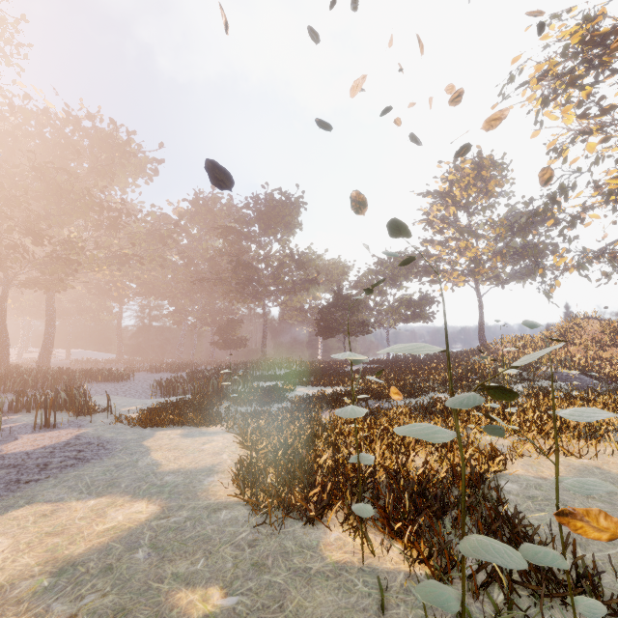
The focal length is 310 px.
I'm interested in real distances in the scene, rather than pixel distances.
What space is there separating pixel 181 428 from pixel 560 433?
432 inches

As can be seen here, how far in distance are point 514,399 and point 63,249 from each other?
130 ft

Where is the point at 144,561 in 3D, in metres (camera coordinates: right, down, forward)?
(-1.96, 3.00, 3.67)

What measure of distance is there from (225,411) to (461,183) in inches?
2007

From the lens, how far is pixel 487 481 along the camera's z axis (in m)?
5.07

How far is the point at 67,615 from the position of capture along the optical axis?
2.96 m

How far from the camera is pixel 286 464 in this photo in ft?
19.6

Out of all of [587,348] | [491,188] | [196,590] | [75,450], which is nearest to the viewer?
[196,590]

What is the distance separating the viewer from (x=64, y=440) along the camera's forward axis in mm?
9242

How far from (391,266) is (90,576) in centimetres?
5236

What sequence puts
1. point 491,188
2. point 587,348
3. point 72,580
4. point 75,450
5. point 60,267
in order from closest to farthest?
point 72,580 → point 75,450 → point 587,348 → point 60,267 → point 491,188

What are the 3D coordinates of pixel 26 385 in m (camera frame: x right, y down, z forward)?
(-19.40, 5.27, 21.22)

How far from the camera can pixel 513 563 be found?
183cm

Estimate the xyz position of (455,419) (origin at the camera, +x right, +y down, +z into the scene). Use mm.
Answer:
(1046, 790, 2209)

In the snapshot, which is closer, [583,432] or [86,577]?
[86,577]

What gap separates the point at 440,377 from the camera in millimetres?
17875

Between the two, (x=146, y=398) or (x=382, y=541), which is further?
(x=146, y=398)

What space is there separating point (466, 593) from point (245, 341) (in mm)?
49877

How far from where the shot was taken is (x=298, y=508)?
461 cm

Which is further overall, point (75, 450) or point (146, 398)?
point (146, 398)

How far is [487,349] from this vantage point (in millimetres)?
35562

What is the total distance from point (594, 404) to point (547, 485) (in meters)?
6.62

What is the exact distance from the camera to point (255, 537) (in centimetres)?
404
